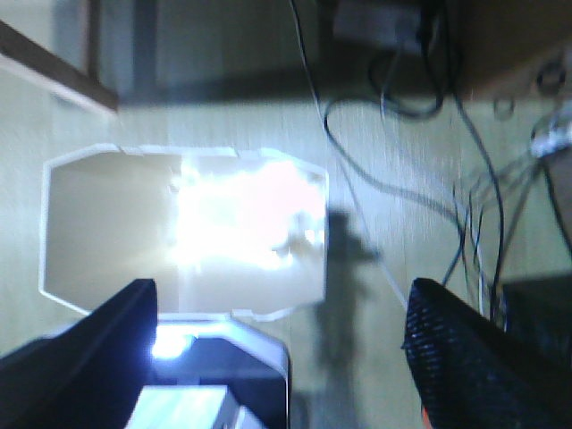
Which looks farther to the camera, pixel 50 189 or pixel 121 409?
pixel 50 189

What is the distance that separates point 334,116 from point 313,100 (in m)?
0.055

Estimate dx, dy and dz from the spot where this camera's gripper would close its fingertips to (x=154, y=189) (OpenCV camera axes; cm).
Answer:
(-22.1, -5.0, 60.1)

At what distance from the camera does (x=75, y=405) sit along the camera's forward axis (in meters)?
0.072

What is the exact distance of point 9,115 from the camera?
94.2cm

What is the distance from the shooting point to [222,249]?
869 millimetres

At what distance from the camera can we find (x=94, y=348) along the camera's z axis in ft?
0.267

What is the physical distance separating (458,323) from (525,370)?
0.018 m

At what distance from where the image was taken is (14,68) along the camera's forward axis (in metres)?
0.626

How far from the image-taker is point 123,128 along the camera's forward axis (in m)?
0.926

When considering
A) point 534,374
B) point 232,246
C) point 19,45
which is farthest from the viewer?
point 232,246

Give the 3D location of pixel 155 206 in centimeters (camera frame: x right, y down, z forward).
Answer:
(-22.9, 0.8, 75.9)

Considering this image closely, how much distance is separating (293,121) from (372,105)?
162 millimetres

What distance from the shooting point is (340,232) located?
2.947ft

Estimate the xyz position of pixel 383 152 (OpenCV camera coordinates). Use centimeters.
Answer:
(19.1, -9.9, 89.6)

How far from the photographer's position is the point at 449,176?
0.890 metres

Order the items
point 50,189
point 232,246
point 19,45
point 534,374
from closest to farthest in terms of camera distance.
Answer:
point 534,374
point 50,189
point 19,45
point 232,246

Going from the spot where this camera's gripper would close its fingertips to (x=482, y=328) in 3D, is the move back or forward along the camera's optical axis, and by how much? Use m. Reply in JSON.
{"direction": "back", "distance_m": 0.029}

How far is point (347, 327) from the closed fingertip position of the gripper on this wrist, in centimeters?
81.3

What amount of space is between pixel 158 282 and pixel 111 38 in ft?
1.866

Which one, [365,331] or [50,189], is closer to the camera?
[50,189]

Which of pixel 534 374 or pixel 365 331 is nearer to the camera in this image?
pixel 534 374

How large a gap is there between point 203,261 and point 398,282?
1.279ft

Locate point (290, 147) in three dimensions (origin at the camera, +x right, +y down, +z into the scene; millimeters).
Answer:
(1, -112, 906)

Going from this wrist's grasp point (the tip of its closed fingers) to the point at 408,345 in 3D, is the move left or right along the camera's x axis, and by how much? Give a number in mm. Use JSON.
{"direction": "right", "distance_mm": 32}

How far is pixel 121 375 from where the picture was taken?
0.092m

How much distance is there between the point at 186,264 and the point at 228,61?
1.395 feet
